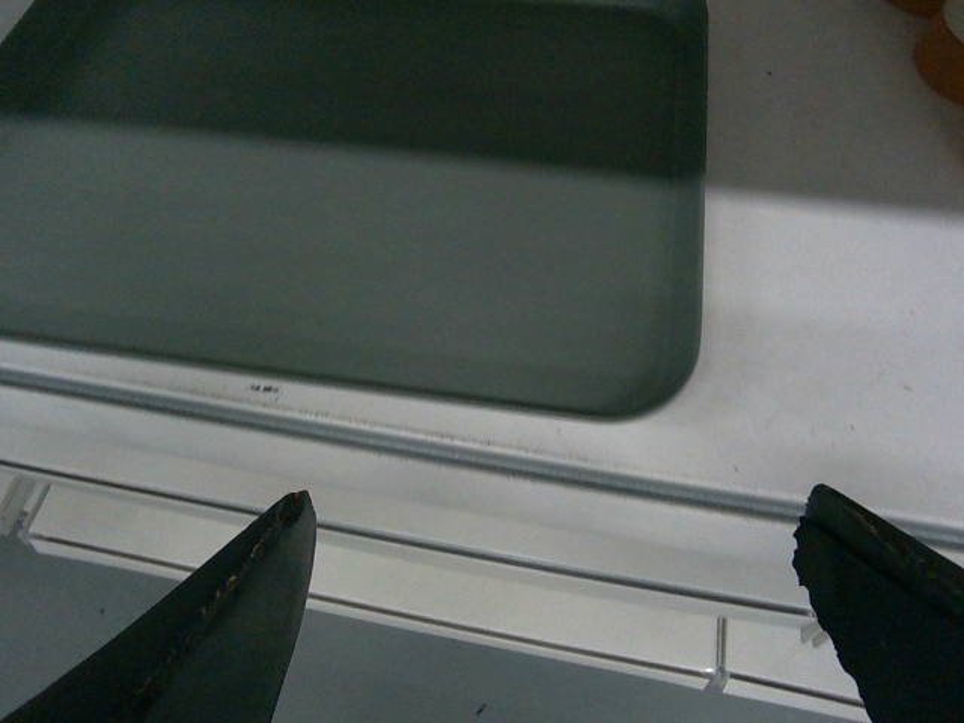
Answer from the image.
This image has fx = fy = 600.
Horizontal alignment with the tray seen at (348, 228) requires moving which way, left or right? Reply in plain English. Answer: It's left for the tray seen at (348, 228).
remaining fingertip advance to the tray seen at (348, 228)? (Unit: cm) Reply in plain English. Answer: 17.6 cm or so.
